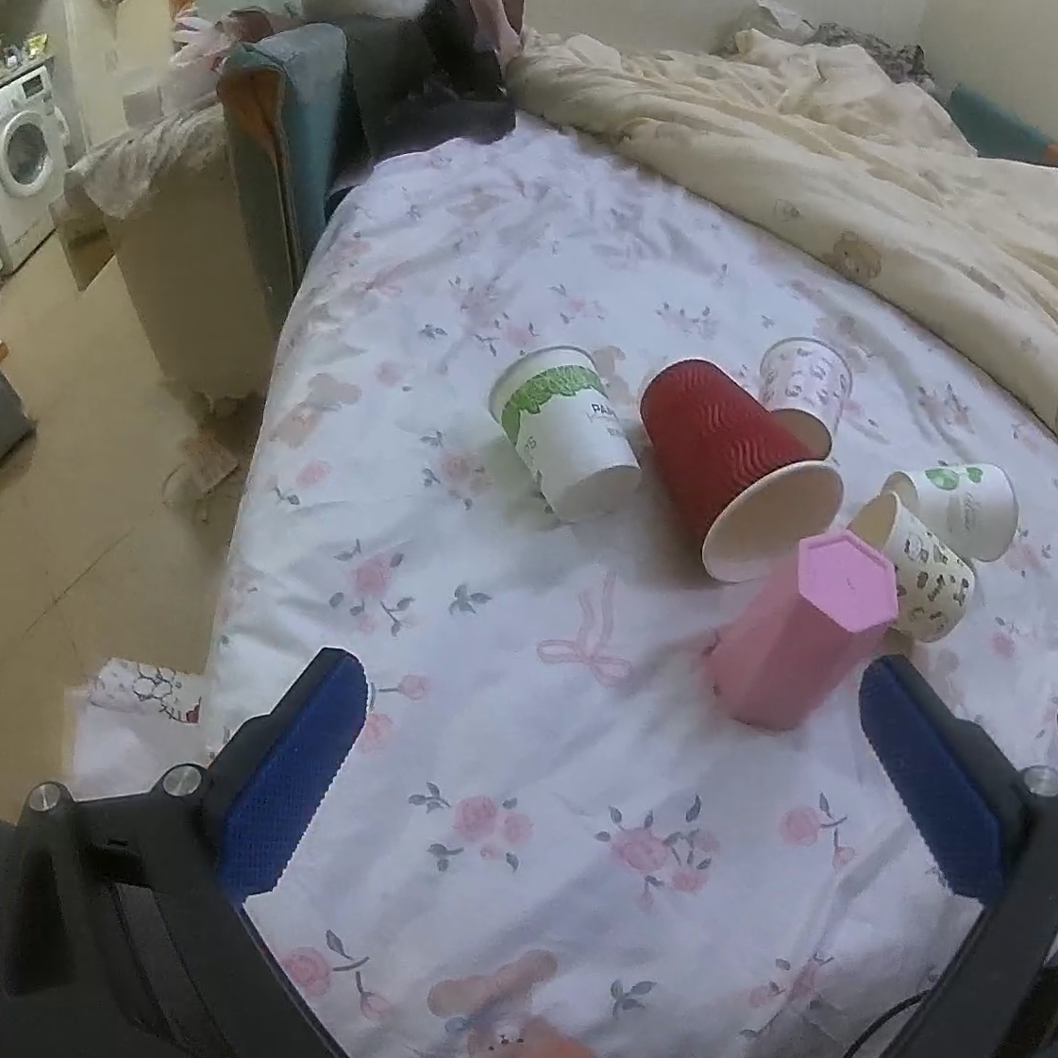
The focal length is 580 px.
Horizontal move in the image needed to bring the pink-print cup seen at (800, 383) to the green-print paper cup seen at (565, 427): left.
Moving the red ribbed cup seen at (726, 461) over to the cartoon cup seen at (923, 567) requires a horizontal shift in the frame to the right.
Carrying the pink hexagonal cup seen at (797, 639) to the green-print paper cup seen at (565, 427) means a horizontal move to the left in the frame.
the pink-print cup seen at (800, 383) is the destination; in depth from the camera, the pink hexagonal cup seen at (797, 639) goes farther
